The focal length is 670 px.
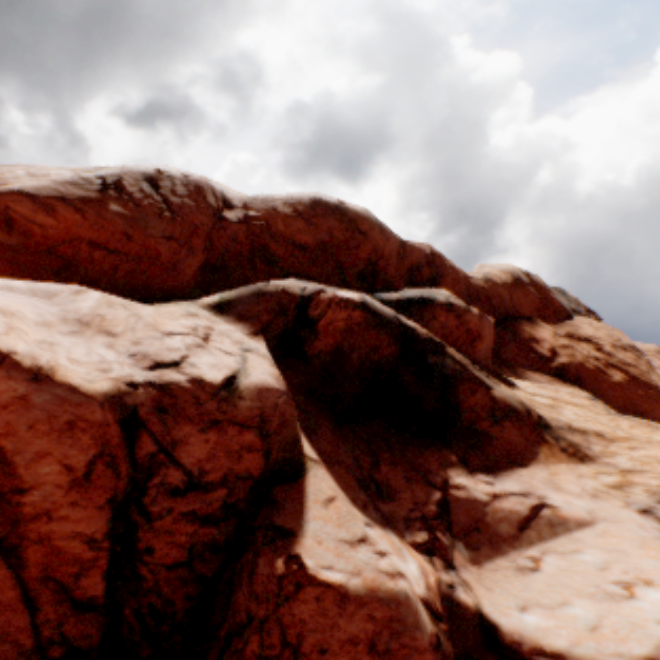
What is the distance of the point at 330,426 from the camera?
1902 centimetres

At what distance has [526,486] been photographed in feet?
62.5

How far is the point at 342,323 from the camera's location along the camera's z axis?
68.6 ft

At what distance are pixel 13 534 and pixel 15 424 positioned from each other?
2.30 m

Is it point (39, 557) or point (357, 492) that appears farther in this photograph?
point (357, 492)

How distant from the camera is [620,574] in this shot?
15.8 metres

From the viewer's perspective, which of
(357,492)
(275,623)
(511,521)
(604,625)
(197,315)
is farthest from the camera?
(197,315)

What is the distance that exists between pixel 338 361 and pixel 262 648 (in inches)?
388

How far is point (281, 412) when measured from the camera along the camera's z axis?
16.7 m

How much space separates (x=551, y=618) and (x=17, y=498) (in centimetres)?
1151

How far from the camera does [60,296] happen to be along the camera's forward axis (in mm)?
18272

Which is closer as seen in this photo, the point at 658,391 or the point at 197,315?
the point at 197,315

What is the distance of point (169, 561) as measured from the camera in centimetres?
1440

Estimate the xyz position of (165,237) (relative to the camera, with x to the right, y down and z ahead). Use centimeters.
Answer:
(-611, -334, 2451)

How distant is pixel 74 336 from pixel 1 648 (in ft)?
24.1

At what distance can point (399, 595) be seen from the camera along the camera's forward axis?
43.5 ft

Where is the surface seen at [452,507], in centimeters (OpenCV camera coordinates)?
(311, 467, 1777)

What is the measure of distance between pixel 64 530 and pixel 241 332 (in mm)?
8843

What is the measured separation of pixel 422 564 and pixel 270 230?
1484 centimetres

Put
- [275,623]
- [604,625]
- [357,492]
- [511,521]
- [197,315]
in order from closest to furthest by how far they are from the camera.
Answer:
[275,623], [604,625], [357,492], [511,521], [197,315]

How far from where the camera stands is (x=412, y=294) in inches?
989

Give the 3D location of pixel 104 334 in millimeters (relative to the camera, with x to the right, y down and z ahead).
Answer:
(-5913, 139, 17037)
